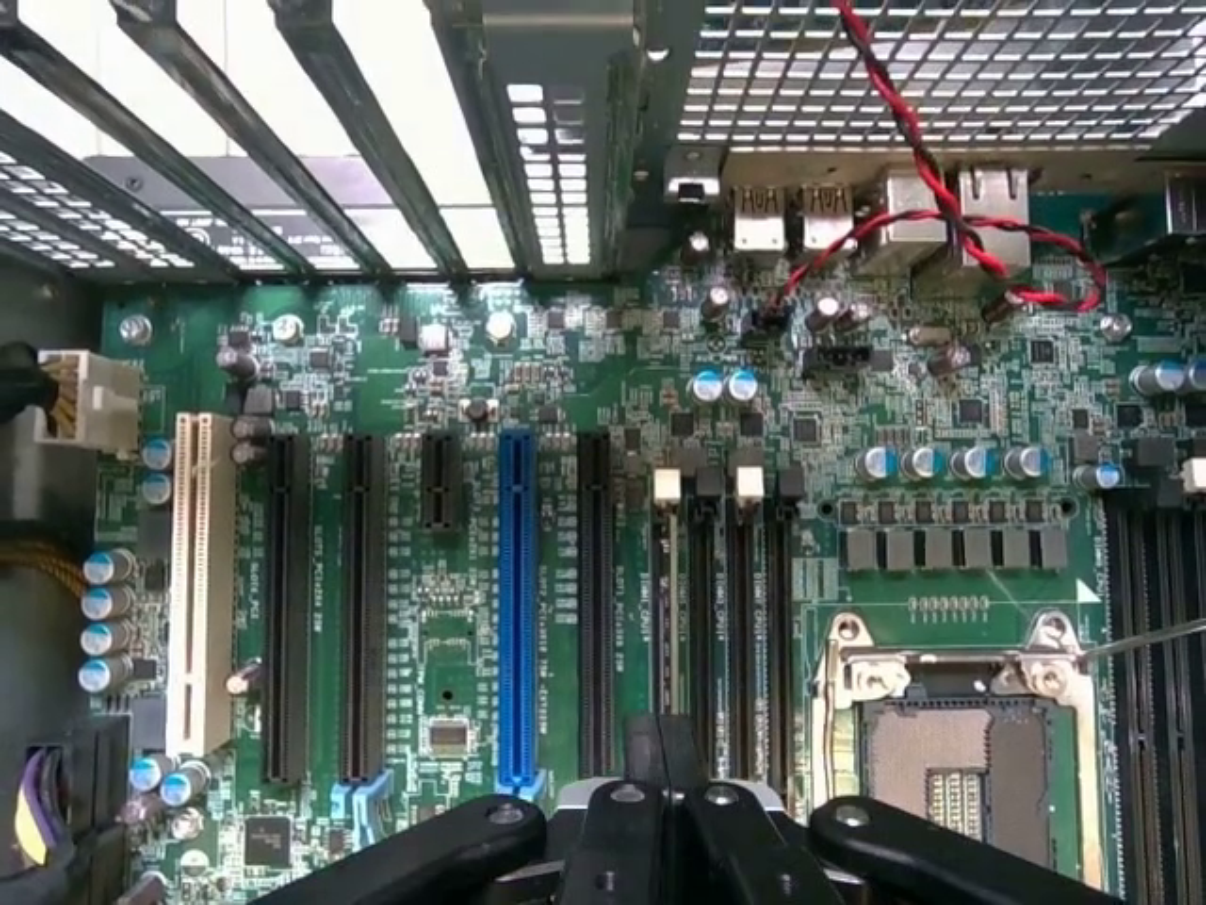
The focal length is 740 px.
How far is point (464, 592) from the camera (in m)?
0.199
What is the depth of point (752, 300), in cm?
20.4
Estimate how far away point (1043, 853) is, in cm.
19.4
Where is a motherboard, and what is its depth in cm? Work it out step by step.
Location: (458, 528)
Endpoints: (114, 583), (1126, 570)
Apparent size = sqrt((1126 - 114)^2 + (583 - 570)^2) = 1012 px
True size: about 27.2 cm
Depth = focal length * true size / apparent size = 740 * 27.2 / 1012 = 19.9 cm
